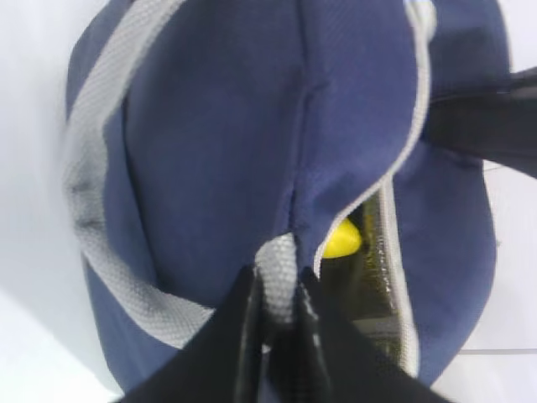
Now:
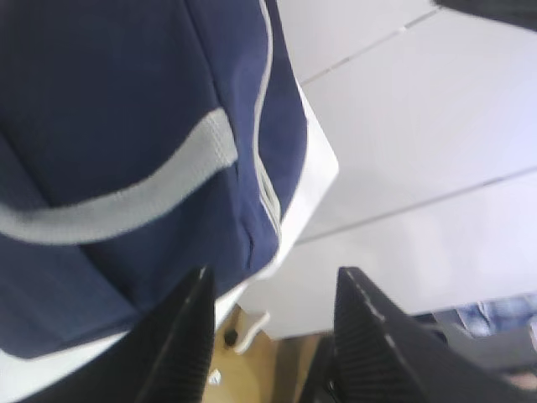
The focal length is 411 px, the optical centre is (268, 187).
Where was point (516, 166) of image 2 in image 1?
out of view
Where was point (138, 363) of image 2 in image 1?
on the gripper
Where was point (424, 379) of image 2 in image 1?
on the gripper
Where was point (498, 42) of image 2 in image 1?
out of view
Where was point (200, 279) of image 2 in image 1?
on the gripper
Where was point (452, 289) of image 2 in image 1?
out of view
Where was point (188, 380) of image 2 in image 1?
on the gripper
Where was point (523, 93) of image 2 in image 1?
out of view
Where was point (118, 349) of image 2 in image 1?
on the gripper
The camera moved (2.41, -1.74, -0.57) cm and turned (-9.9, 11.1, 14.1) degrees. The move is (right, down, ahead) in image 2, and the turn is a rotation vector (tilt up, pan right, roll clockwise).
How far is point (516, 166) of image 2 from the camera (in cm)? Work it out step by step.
Match in image 1: out of view, so can't triangulate
Depth by eye ≈ 65.3 cm
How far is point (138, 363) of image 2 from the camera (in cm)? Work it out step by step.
Match in image 1: it moves with the camera, so can't triangulate
Depth by eye ≈ 7.1 cm
